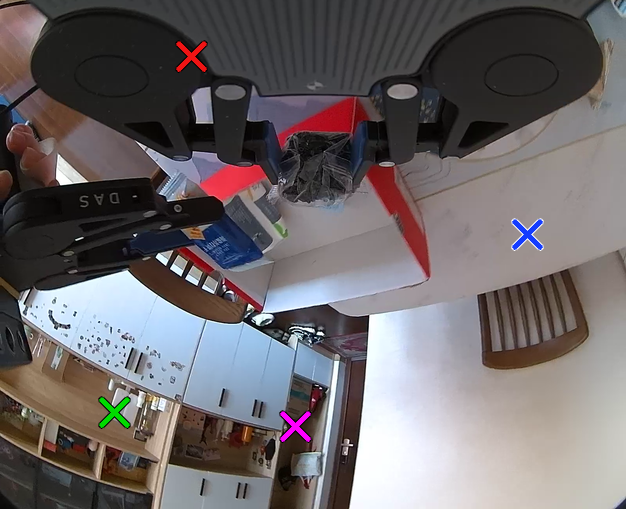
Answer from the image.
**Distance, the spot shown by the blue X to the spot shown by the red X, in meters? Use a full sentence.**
In the real scene, the spot shown by the blue X and the spot shown by the red X are separated by 0.50 metres, point to point.

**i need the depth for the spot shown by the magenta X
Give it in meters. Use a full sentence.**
From where the picture was taken, the spot shown by the magenta X is about 2.48 metres away.

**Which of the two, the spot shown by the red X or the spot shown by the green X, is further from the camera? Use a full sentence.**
Between the spot shown by the red X and the spot shown by the green X, the more distant from the lens is the spot shown by the green X.

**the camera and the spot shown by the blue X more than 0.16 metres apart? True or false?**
true

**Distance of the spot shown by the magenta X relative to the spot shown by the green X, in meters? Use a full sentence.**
The straight-line distance between the spot shown by the green X and the spot shown by the magenta X is 1.71 metres.

